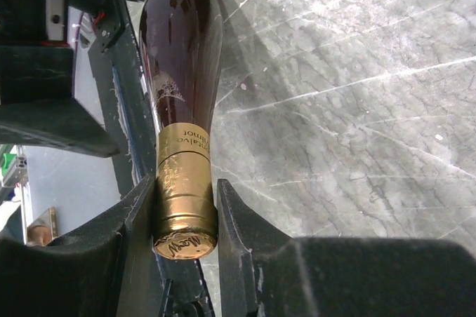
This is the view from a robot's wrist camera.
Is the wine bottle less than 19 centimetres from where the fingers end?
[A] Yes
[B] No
A
